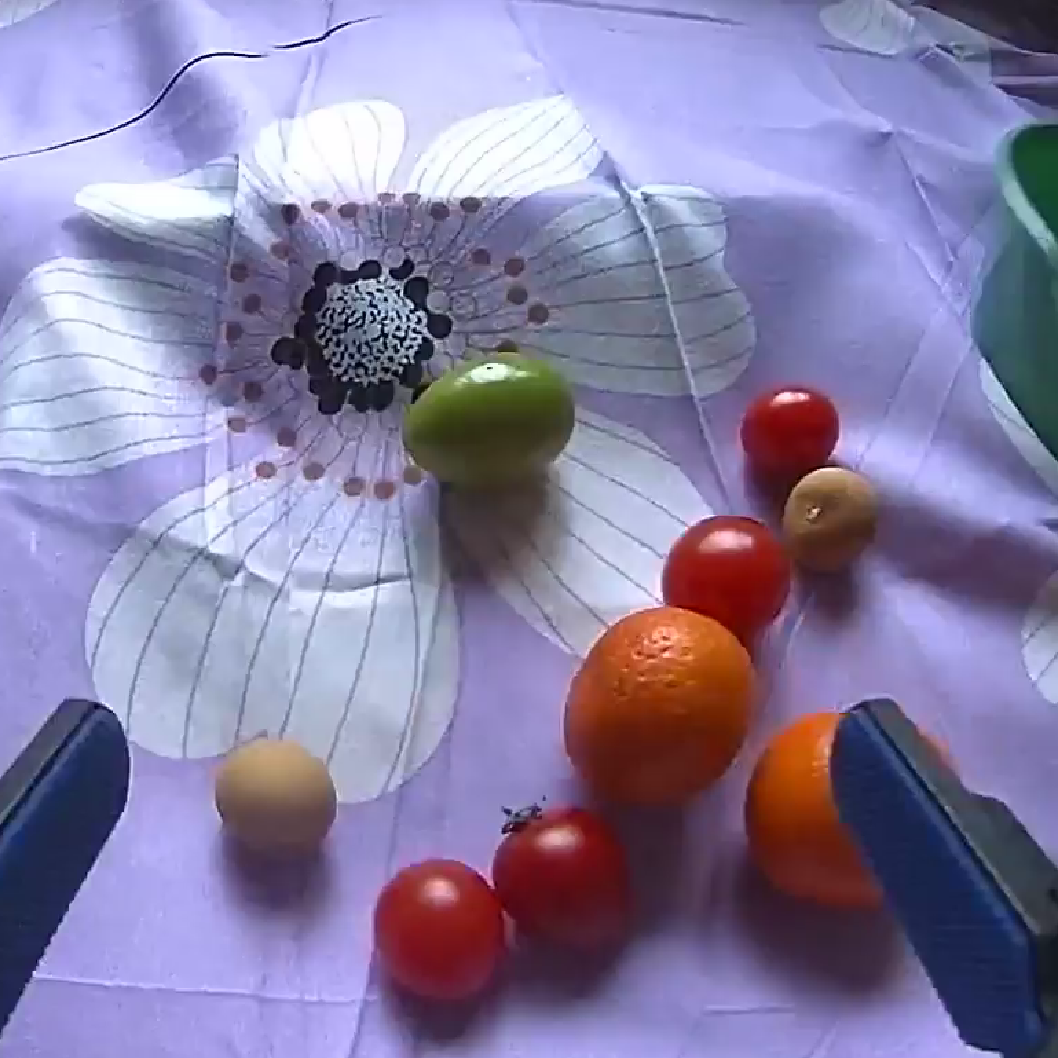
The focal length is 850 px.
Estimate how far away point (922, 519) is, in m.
0.21
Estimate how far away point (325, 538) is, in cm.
21.4
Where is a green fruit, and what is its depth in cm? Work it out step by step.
Position in the image: (490, 421)
Opposite edges: (408, 447), (573, 398)
Apparent size = √((573 - 408)² + (447 - 398)²) = 172 px
True size ≈ 4.4 cm
Depth = focal length × true size / apparent size = 850 × 4.4 / 172 = 21.7 cm
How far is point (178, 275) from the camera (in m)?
0.24
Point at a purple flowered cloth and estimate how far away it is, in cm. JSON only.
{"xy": [8, 384], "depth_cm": 20.2}
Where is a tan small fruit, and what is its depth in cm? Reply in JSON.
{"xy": [827, 508], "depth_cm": 20.6}
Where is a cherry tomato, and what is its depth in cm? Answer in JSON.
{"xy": [436, 918], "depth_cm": 13.4}
